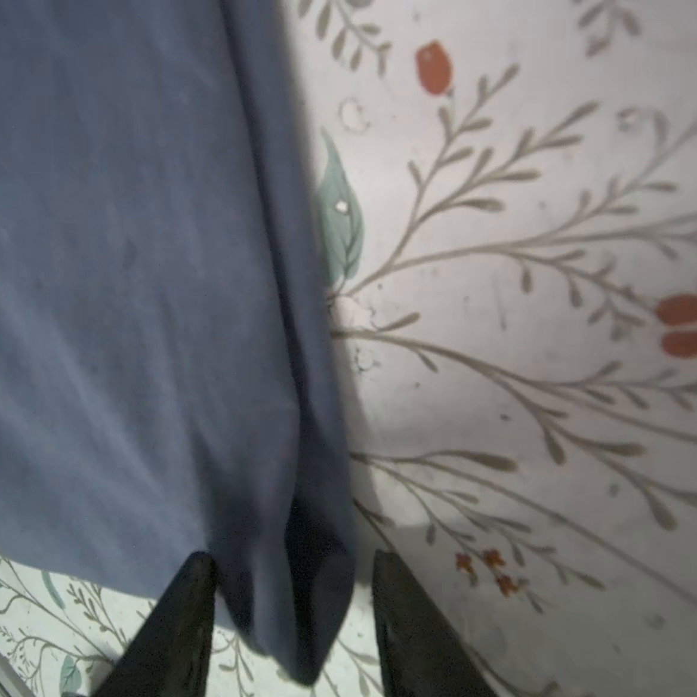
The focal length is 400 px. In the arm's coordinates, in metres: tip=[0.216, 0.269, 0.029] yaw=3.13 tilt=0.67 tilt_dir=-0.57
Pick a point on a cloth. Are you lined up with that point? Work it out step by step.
Cloth: at (67, 248)
Where the gripper would land if lowered vertically: (313, 552)
Offset right in the picture ≈ -0.059 m
Offset up in the picture ≈ 0.073 m
Picture right, in the arm's axes = (cos(yaw), sin(yaw)) = (cos(3.13), sin(3.13)) = (-1.000, 0.012)
Picture up, in the arm's axes = (-sin(yaw), cos(yaw)) = (-0.012, -1.000)
Move = offset right · picture right + offset up · picture up = -0.059 · (-1.000, 0.012) + 0.073 · (-0.012, -1.000) = (0.058, -0.074) m
Target = tip + move = (0.216, 0.269) + (0.058, -0.074) = (0.274, 0.195) m
Distance to move = √(0.058² + (-0.074)²) = 0.094 m
Lined up (within 0.02 m)? 0.094 ≥ 0.02, so no
